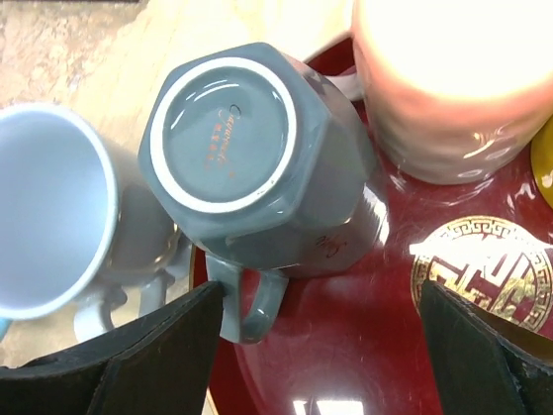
Which of the pink mug at (475,79) or the dark grey-blue mug at (247,158) would a wiper moving downward from the image's top border reach sooner? Format: JSON Answer: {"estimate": "the pink mug"}
Scanning the photo from the right edge inward, does the dark grey-blue mug at (247,158) show up earlier than the pink mug at (475,79)? Format: JSON Answer: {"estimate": "no"}
If someone blew on the pink mug at (475,79) from the side facing away from the middle of the photo, which way would it drift in the image, right or left? Format: JSON Answer: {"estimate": "left"}
